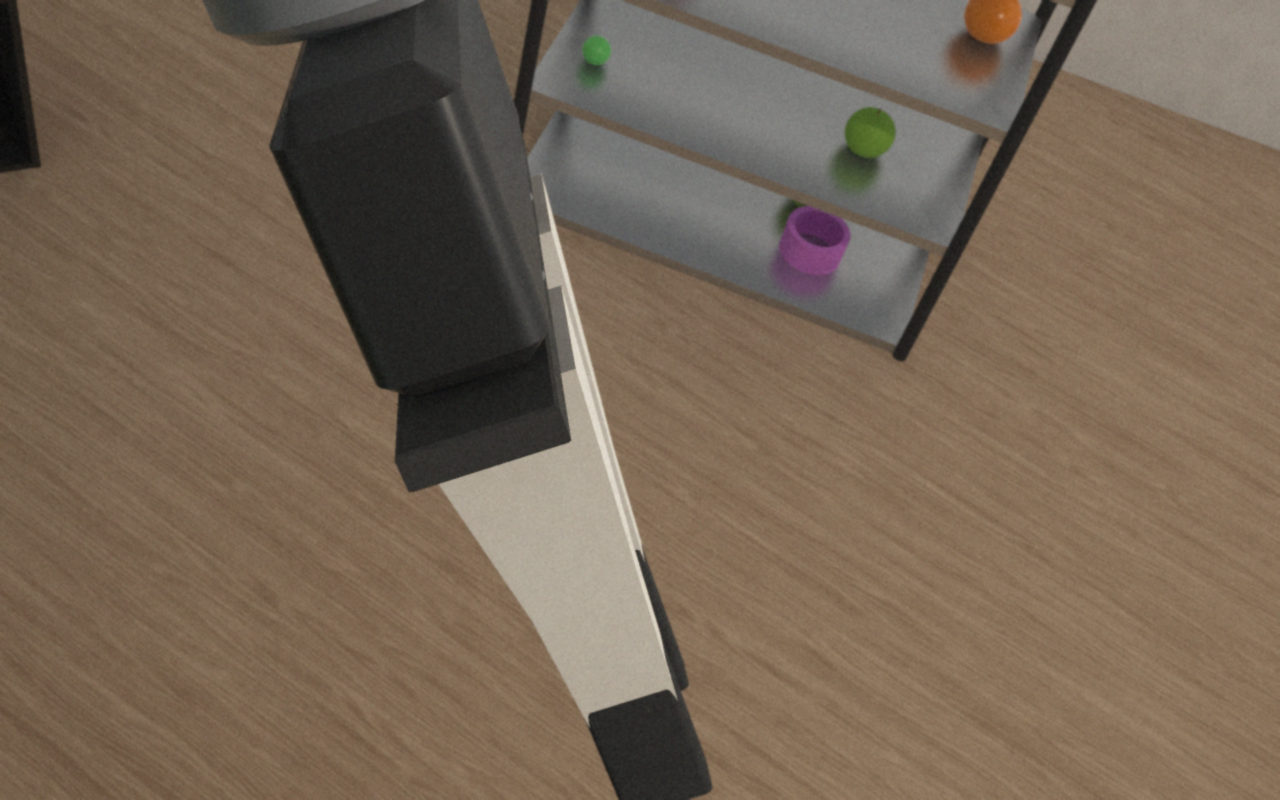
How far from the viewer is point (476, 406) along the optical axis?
0.189 metres

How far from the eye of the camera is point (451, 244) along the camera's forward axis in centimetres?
18.1

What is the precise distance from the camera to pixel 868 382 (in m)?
2.022

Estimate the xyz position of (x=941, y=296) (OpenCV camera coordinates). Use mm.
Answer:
(456, -156, 2167)

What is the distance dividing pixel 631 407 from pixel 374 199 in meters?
1.726

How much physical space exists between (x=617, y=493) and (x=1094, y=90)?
256.8cm

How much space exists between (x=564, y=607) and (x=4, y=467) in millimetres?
1581

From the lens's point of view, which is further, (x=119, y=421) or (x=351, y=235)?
(x=119, y=421)

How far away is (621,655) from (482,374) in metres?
0.078

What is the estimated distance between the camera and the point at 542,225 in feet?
0.824

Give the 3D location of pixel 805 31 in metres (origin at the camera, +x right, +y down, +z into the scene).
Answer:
(0.208, -0.463, 1.800)

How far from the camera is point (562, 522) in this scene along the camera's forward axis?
0.227 m

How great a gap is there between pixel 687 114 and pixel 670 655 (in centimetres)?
173.3

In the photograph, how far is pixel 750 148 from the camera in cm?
195.0

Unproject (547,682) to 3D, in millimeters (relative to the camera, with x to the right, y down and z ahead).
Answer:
(-105, 319, 1621)

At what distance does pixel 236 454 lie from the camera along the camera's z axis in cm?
172.8

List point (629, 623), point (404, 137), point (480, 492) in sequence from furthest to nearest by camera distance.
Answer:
point (629, 623) > point (480, 492) > point (404, 137)

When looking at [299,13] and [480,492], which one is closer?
[299,13]

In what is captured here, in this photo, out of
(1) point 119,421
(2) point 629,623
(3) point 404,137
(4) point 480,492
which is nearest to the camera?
(3) point 404,137

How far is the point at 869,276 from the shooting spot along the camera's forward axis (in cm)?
213.6

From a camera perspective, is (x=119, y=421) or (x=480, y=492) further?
(x=119, y=421)

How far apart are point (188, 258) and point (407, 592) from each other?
58.4 cm

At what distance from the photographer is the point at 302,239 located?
197.1 cm
